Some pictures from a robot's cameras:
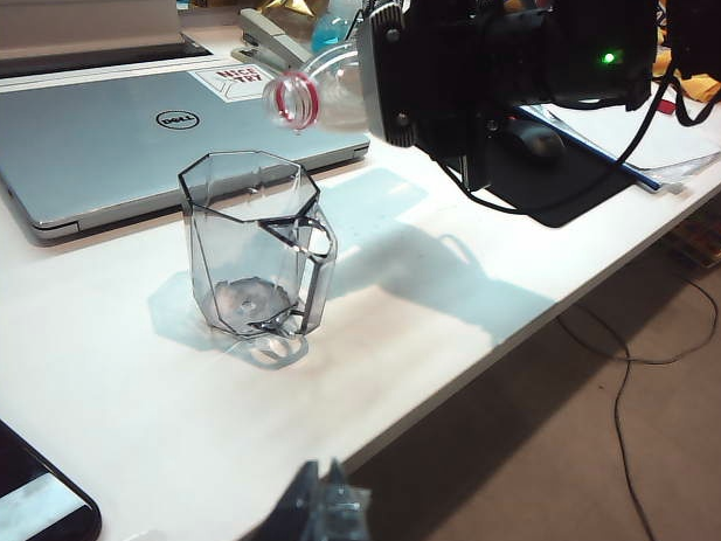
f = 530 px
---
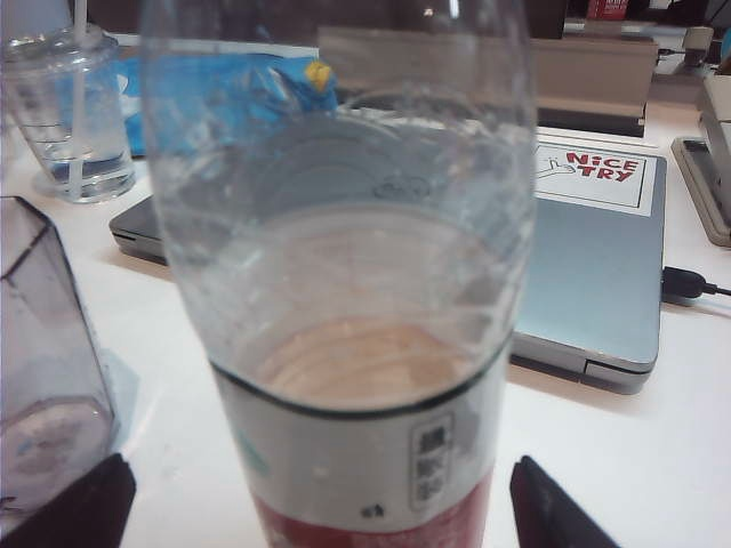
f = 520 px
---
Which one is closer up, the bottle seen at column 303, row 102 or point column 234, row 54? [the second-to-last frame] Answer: The bottle seen at column 303, row 102
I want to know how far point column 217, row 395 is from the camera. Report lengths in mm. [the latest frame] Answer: 245 mm
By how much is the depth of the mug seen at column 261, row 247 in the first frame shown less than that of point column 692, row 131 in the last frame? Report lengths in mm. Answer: 159 mm
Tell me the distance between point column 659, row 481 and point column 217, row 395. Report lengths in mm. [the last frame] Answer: 190 mm
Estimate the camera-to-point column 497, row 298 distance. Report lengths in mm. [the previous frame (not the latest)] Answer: 432 mm
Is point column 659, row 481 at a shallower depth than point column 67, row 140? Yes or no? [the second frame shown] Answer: Yes
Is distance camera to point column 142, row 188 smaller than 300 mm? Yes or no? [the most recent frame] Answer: No
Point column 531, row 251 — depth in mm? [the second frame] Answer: 290 mm
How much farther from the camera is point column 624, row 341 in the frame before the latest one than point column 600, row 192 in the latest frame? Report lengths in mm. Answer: 1191 mm
